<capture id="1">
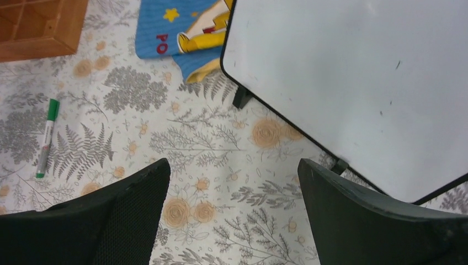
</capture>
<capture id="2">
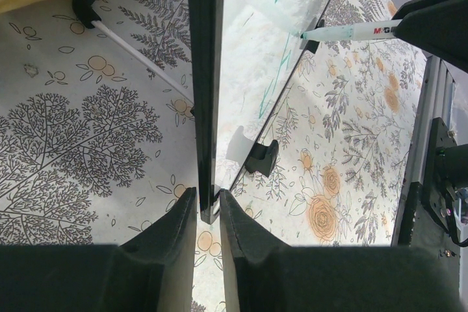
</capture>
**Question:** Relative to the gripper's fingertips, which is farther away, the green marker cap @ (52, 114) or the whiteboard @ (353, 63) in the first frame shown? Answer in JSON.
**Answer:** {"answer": "green marker cap"}

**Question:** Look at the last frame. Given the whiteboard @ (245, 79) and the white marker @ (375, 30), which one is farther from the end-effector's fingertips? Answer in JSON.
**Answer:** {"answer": "white marker"}

